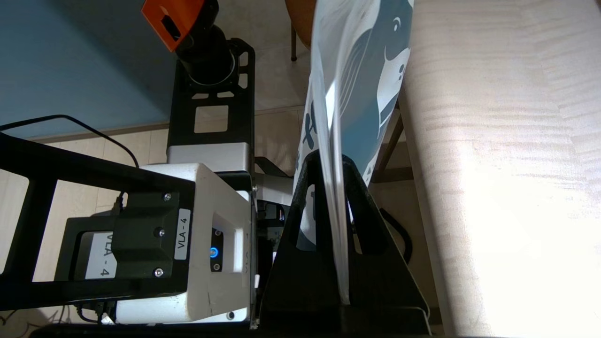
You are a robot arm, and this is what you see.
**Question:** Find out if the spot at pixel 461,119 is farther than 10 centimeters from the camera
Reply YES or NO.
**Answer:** YES

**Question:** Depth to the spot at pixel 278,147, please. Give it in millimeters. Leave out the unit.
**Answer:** 1240

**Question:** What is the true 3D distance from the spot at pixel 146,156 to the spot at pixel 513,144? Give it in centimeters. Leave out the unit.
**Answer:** 133.3

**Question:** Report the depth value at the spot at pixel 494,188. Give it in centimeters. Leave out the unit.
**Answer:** 28.6

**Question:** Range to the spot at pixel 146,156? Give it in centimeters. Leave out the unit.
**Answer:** 129.6

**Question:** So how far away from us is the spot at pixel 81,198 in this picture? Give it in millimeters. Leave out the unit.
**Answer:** 1296

